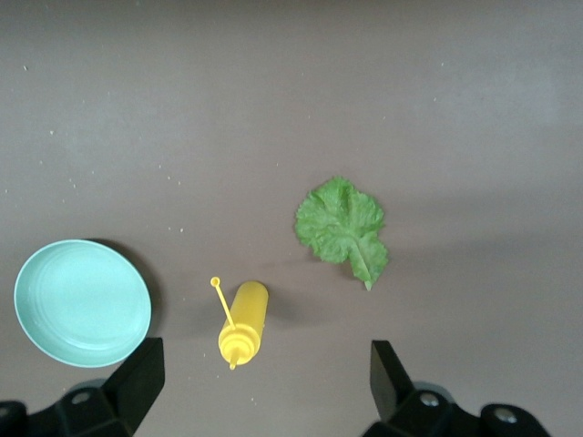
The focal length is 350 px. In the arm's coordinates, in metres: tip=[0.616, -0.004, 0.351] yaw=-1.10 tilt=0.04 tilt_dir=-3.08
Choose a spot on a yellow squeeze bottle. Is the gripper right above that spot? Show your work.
Yellow squeeze bottle: pixel (245, 320)
Where the gripper would land: (287, 225)
Gap right in the picture ≈ -0.048 m
Gap up in the picture ≈ -0.094 m
Picture right, in the arm's axes = (cos(yaw), sin(yaw)) = (cos(-1.10), sin(-1.10)) = (0.454, -0.891)
Picture up, in the arm's axes = (-sin(yaw), cos(yaw)) = (0.891, 0.454)
Move = gap right × picture right + gap up × picture up = -0.048 × (0.454, -0.891) + (-0.094) × (0.891, 0.454) = (-0.106, 0.000) m
Goal = tip + move = (0.616, -0.004) + (-0.106, 0.000) = (0.510, -0.004) m
Length of the move = √((-0.106)² + 0.000²) = 0.106 m
Lined up (within 0.02 m)? 0.106 ≥ 0.02, so no
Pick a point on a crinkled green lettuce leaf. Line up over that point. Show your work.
Crinkled green lettuce leaf: pixel (343, 226)
Where the gripper would land: (287, 225)
Gap right in the picture ≈ 0.080 m
Gap up in the picture ≈ -0.001 m
Picture right, in the arm's axes = (cos(yaw), sin(yaw)) = (cos(-1.10), sin(-1.10)) = (0.454, -0.891)
Picture up, in the arm's axes = (-sin(yaw), cos(yaw)) = (0.891, 0.454)
Move = gap right × picture right + gap up × picture up = 0.080 × (0.454, -0.891) + (-0.001) × (0.891, 0.454) = (0.035, -0.072) m
Goal = tip + move = (0.616, -0.004) + (0.035, -0.072) = (0.651, -0.076) m
Length of the move = √(0.035² + (-0.072)²) = 0.080 m
Lined up already (within 0.02 m)? 0.080 ≥ 0.02, so no
